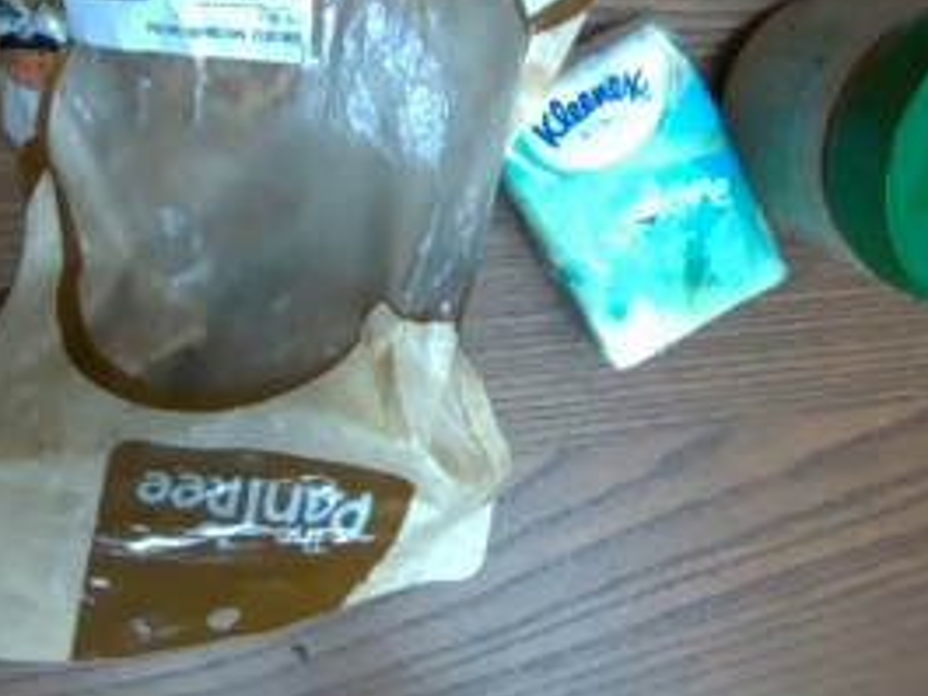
<question>Would you mind estimating how wide the teal tissue pack @ (621, 176) is? (Unit: cm)</question>
<answer>5.2</answer>
<question>please estimate depth for the teal tissue pack @ (621, 176)
(Unit: cm)</question>
<answer>27.5</answer>
<question>The teal tissue pack @ (621, 176) length? (Unit: cm)</question>
<answer>7.3</answer>
